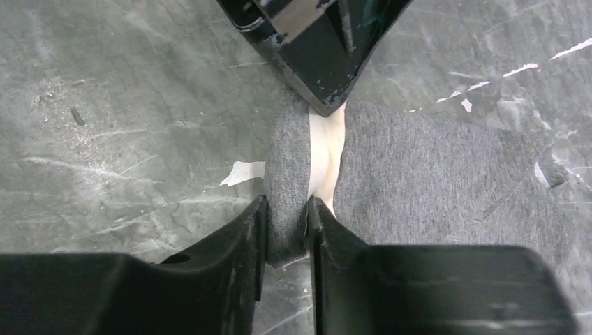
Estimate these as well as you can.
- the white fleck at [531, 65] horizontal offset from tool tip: Right 0.157 meters
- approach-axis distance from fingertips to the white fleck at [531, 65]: 0.096 meters
